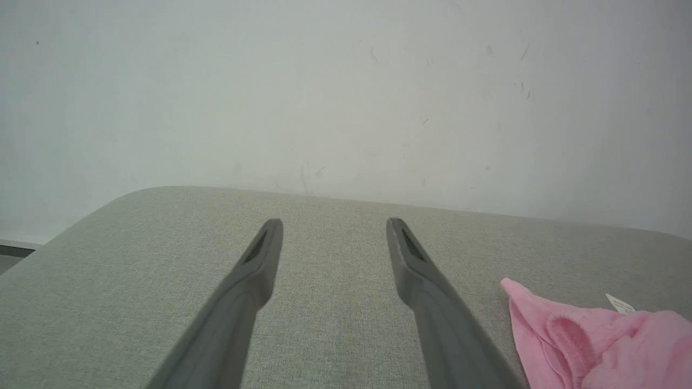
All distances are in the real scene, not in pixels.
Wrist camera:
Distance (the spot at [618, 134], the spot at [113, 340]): 827 millimeters.
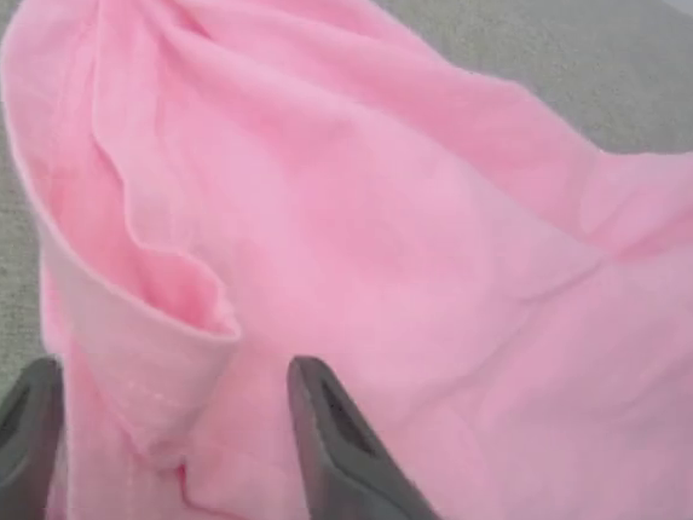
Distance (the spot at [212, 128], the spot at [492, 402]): 86 millimeters.
